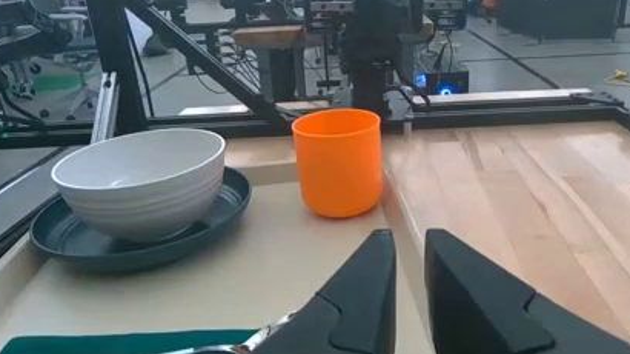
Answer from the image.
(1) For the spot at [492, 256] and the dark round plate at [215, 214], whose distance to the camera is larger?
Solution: the dark round plate at [215, 214]
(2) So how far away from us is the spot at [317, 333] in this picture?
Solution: 2.5 in
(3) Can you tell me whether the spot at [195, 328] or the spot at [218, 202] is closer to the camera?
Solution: the spot at [195, 328]
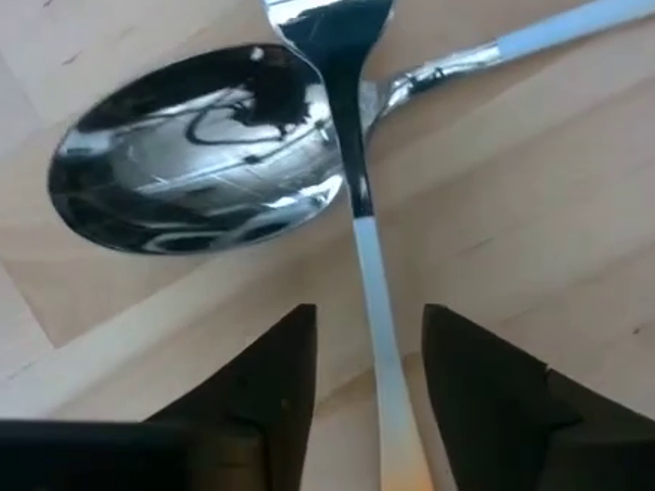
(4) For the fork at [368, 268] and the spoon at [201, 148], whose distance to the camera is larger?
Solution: the fork
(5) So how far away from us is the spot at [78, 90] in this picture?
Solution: 4.4 in
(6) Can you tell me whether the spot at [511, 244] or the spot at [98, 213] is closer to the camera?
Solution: the spot at [98, 213]
